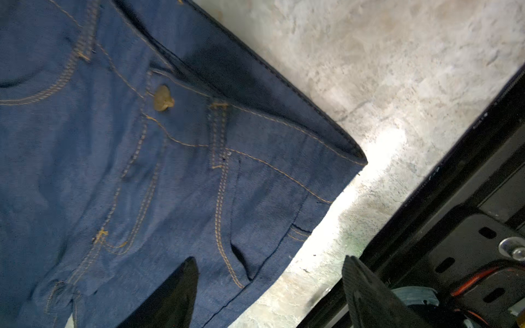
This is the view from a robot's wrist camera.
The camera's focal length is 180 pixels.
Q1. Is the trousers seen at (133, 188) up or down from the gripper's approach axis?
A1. down

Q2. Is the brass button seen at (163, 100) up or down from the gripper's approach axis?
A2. up

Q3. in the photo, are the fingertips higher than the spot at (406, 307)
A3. yes

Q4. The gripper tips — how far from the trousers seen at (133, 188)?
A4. roughly 6.7 inches

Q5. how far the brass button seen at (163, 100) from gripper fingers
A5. roughly 6.0 inches

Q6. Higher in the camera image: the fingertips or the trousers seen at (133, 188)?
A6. the trousers seen at (133, 188)

